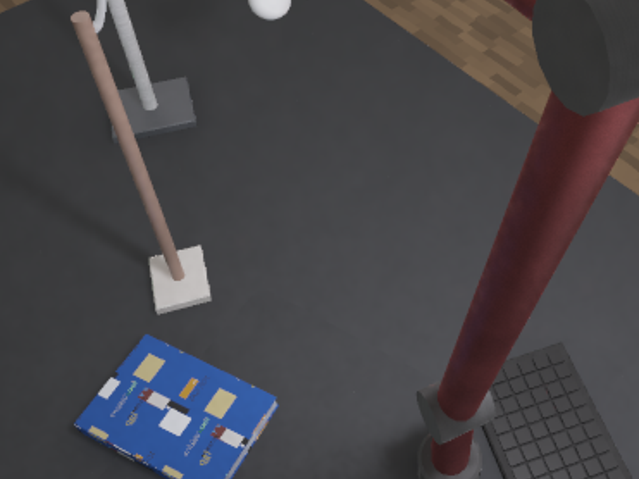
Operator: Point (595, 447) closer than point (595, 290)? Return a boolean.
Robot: True
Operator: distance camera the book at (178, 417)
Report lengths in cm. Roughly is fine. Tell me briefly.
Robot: I'd estimate 95 cm.
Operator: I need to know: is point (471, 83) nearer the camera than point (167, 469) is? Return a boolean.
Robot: False
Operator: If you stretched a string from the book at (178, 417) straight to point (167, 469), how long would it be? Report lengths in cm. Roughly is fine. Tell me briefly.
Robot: ~6 cm
